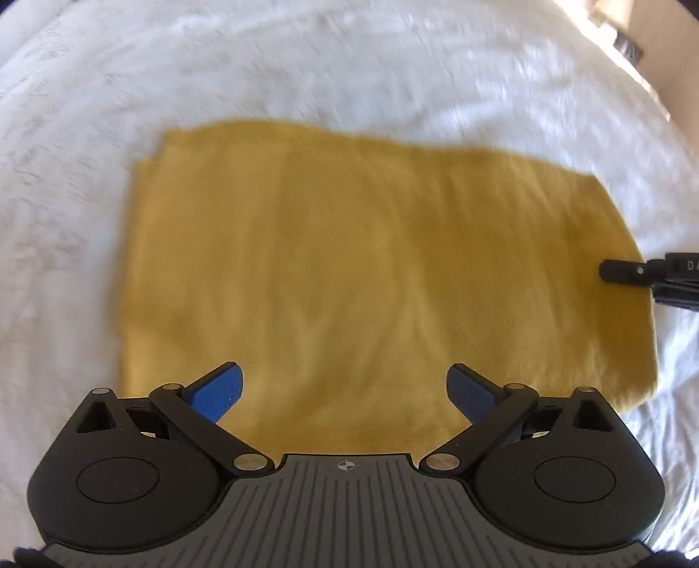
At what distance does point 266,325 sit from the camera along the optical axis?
165 mm

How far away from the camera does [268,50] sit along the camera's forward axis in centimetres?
25.7

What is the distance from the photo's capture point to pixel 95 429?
64 mm

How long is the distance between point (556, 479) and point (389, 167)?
210 millimetres

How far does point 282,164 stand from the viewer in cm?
20.0

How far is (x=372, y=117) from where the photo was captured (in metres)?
0.231

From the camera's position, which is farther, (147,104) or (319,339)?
(147,104)

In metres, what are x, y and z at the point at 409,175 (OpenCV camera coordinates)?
(0.044, -0.082, 0.215)

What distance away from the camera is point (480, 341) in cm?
17.7

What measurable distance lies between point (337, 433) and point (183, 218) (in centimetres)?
15.4

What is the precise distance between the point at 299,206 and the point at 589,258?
230 millimetres

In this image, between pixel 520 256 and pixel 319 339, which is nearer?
pixel 319 339

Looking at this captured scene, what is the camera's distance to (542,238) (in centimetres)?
21.1

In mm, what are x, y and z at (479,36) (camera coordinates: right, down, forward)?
(205, -394, 352)

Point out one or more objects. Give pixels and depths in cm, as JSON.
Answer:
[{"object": "white bedspread", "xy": [306, 64], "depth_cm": 25.1}]

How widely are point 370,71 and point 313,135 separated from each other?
11.6 centimetres

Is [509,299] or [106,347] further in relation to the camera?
[509,299]

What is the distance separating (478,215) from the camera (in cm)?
20.9
